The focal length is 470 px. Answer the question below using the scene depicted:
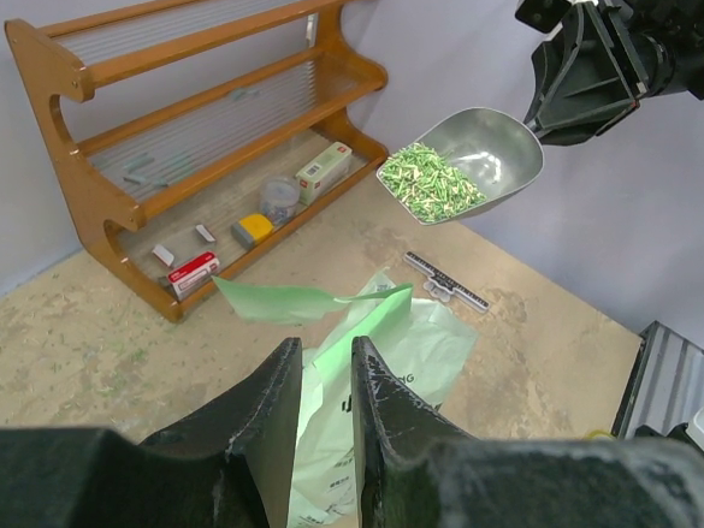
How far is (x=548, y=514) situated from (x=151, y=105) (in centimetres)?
67.6

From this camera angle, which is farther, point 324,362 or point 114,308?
point 114,308

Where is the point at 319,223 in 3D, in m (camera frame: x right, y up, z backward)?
(-0.052, 0.066, -0.754)

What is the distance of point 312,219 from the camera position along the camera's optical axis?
2.475 ft

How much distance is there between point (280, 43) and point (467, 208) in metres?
0.563

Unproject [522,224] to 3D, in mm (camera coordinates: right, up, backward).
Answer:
(287, 67, -787)

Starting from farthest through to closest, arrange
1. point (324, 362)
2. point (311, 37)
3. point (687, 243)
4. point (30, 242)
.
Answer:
point (311, 37), point (687, 243), point (30, 242), point (324, 362)

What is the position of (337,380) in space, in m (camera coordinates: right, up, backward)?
(-0.009, -0.072, -0.289)

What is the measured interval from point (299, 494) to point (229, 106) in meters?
0.516

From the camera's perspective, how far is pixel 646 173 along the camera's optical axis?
2.076ft

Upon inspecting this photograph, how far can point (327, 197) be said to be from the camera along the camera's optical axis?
30.30 inches

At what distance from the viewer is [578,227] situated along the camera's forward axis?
732mm

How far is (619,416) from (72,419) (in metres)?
0.682

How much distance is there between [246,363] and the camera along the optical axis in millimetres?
580

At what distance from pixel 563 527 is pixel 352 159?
2.842ft

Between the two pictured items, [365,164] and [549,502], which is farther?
[365,164]

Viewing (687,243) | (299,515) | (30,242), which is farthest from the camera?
(687,243)

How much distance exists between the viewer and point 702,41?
16.12 inches

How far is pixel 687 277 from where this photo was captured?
67.7 centimetres

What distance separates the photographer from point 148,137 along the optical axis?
1.903 feet

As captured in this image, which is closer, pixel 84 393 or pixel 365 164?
pixel 84 393

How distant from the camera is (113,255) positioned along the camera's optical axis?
1.909 feet

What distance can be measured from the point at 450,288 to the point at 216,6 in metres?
0.491
